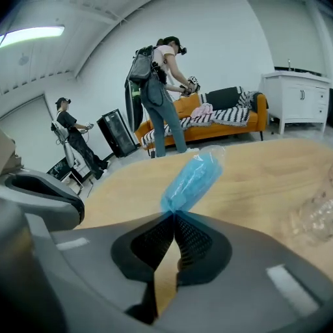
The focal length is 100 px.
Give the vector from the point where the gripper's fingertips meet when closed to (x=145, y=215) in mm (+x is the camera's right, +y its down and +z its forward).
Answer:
(-51, 60, 103)

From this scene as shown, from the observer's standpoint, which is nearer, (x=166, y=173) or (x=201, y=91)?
(x=166, y=173)

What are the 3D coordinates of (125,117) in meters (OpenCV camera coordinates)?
(-0.980, -1.137, 2.091)

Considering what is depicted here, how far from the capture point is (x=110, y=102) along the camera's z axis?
1.978 metres

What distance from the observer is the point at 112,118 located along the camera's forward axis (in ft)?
6.322

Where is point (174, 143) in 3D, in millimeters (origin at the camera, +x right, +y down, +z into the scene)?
(98, -311, 1295)

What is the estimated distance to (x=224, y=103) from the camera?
114.7 cm

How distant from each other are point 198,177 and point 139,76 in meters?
0.964

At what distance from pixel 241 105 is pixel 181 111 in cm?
87.3

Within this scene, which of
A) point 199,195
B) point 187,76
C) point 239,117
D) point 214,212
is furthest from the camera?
point 187,76

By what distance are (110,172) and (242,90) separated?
2.772 meters

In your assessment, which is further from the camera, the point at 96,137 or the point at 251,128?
the point at 96,137

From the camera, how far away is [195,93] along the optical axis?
1.239 m

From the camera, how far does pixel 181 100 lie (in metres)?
1.328

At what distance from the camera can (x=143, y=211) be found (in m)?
0.225

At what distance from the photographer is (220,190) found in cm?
18.4

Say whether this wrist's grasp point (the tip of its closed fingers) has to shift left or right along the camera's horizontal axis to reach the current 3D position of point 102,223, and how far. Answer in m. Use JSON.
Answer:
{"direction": "left", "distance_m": 0.185}

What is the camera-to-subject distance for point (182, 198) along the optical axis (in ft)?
0.365

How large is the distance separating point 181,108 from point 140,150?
4.544 feet

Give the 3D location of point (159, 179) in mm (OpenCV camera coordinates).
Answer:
(-21, 40, 298)

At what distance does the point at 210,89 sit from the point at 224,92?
22.9cm

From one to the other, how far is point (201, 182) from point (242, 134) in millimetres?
1501

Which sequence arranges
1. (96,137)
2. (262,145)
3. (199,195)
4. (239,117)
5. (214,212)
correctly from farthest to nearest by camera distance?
(96,137)
(239,117)
(262,145)
(214,212)
(199,195)

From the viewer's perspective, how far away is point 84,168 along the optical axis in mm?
2266

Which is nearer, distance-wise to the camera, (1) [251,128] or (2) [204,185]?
(2) [204,185]

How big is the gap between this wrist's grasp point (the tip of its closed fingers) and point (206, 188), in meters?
0.052

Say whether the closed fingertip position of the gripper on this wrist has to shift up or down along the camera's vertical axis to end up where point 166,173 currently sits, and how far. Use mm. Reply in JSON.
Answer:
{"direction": "up", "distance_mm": 30}
